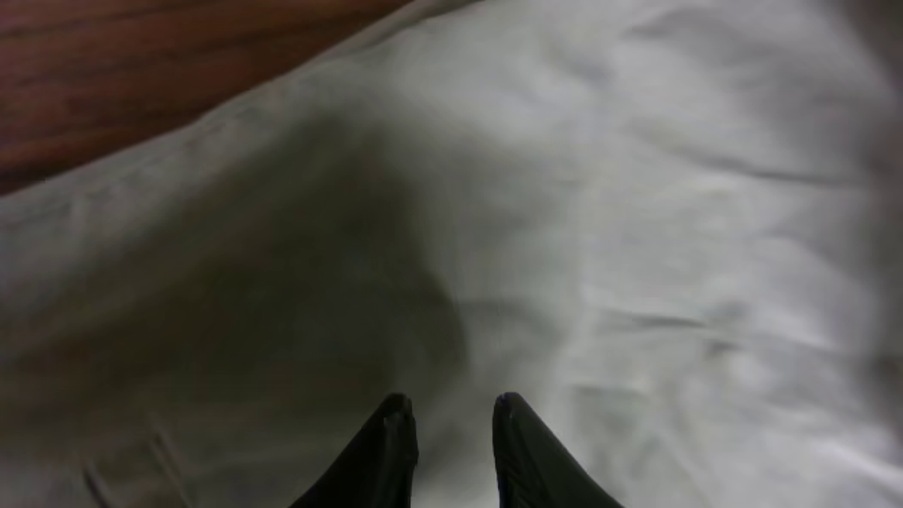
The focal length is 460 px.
Lining up the fingers on the cloth at pixel (550, 199) means moving them 3.0 centimeters right and 2.5 centimeters up.
Along where the gripper points, the separation between its tips and the cloth at pixel (550, 199) is 6.4 centimeters.
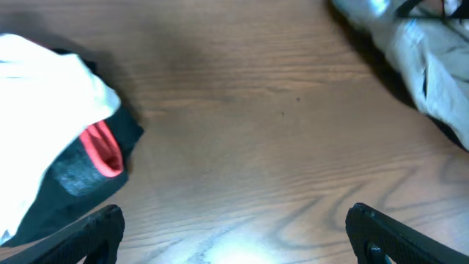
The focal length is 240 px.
Lining up the fingers on the cloth at pixel (57, 99) means moving them 17.2 centimeters left and 0.1 centimeters up.
Along where the gripper points, the separation between its tips and the cloth at pixel (57, 99) is 14.7 centimeters.
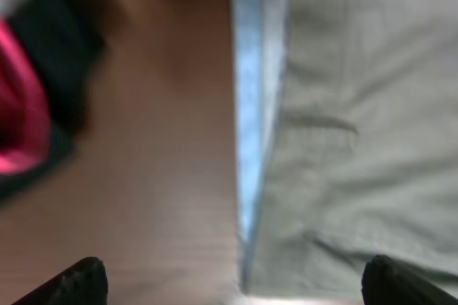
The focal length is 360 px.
Along where the gripper points, the separation between its tips and the cloth at pixel (423, 174) is 14.1 centimeters.
